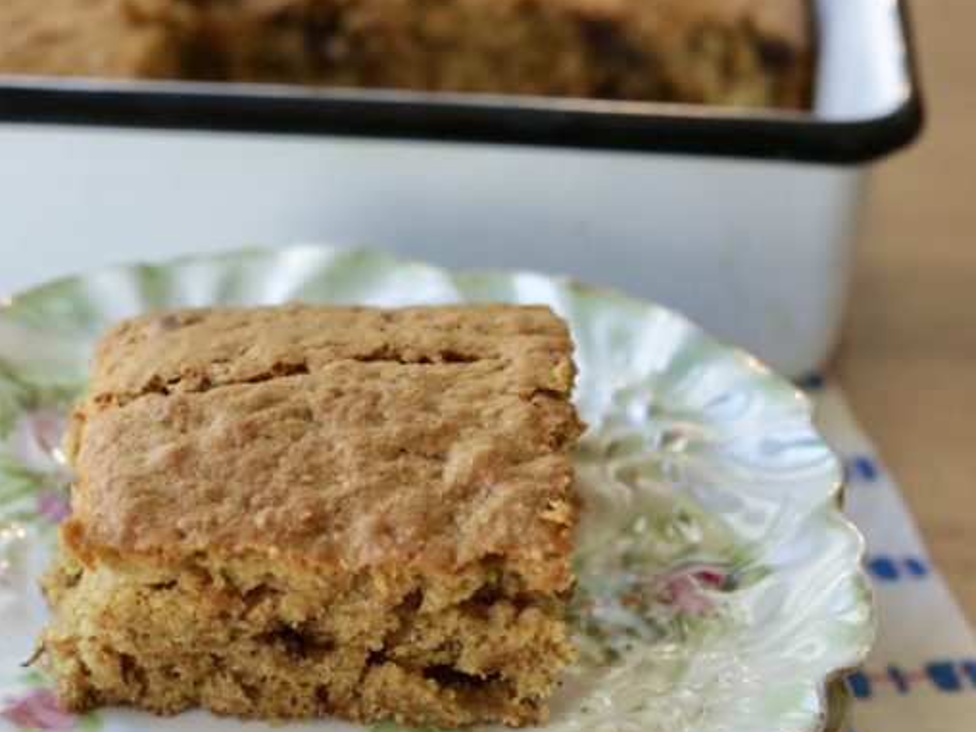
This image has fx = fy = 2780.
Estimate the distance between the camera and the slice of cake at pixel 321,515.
Approx. 39.2 cm.
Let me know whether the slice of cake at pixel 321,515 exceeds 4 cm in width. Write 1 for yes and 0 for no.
1
